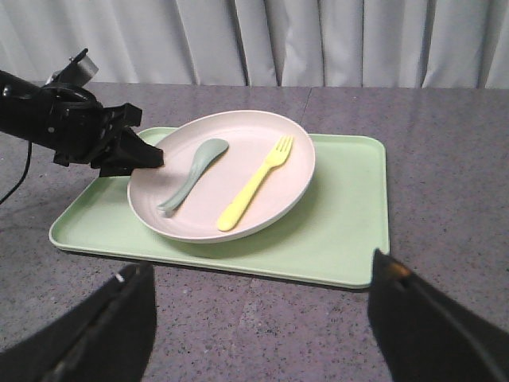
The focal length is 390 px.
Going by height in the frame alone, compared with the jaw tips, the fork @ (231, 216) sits higher.
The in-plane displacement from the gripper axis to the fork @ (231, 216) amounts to 29 millimetres left and 124 millimetres down.
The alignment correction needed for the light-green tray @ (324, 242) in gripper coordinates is 71 millimetres right and 134 millimetres down.
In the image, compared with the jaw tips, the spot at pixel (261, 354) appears lower.
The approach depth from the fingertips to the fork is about 307 millimetres.
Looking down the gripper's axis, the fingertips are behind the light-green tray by 268 millimetres.
